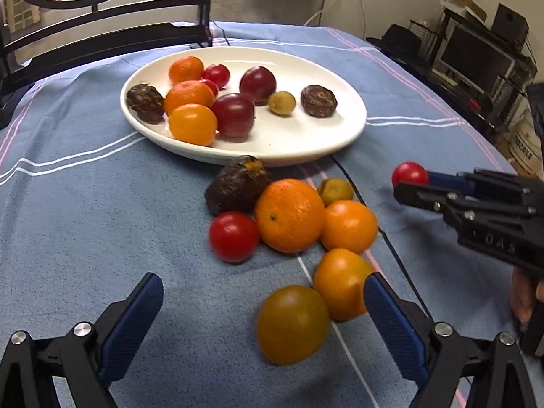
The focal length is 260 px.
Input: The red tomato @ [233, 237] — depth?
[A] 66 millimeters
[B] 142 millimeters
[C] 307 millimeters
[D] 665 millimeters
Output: [B] 142 millimeters
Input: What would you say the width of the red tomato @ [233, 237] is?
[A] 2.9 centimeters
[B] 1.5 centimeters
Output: [A] 2.9 centimeters
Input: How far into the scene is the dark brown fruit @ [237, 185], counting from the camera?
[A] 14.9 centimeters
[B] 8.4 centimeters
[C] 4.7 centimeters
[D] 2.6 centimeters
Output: [A] 14.9 centimeters
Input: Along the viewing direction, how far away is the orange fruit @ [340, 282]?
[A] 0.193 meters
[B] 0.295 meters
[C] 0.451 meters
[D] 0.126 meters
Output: [D] 0.126 meters
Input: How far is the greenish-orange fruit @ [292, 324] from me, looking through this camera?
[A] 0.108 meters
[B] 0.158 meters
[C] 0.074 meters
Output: [A] 0.108 meters
